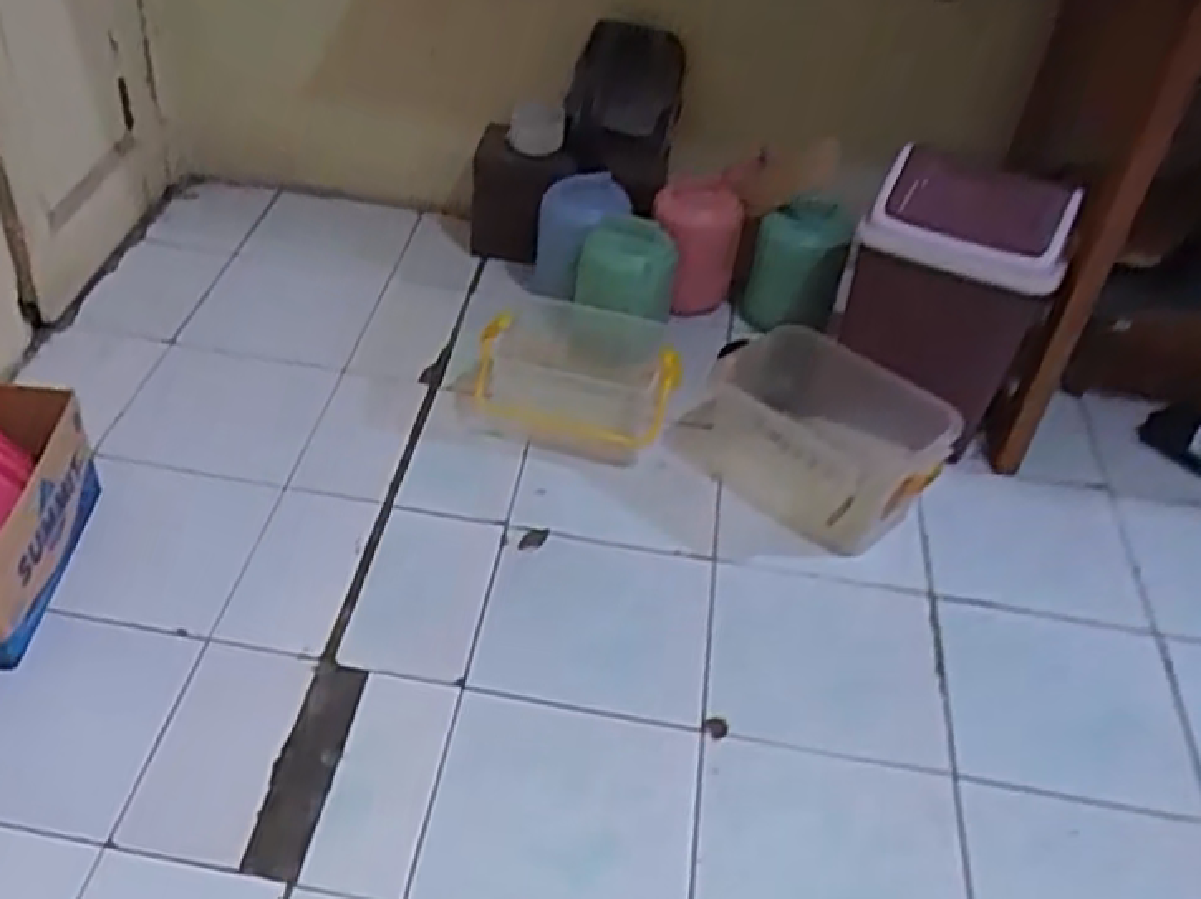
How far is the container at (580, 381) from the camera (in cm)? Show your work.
Opposite edges: (476, 347), (669, 404)
Physical size ≈ 32.8 cm
Size in pixels = √((669 − 476)² + (404 − 347)²) = 201 px
Focal length ≈ 1120 px
Distance from the camera = focal length × physical size / size in pixels = 1120 × 32.8 / 201 = 182.8 cm
